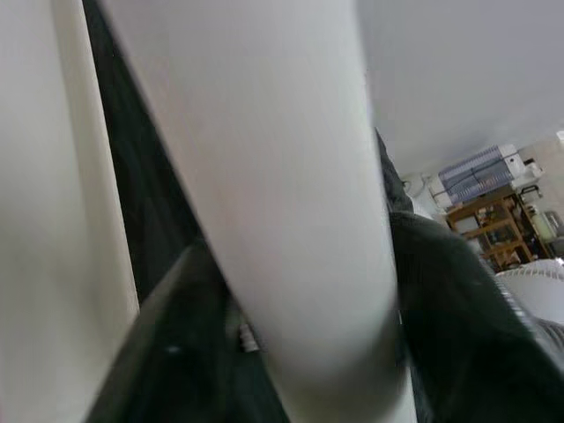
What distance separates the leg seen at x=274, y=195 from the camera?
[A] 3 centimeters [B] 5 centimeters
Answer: [B] 5 centimeters
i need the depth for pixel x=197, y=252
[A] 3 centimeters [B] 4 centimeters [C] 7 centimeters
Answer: [C] 7 centimeters
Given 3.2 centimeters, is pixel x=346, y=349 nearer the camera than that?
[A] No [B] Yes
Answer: [A] No
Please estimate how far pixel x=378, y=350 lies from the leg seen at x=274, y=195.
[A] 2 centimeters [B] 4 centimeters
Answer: [B] 4 centimeters
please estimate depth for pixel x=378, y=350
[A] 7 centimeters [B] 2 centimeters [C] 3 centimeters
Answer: [A] 7 centimeters
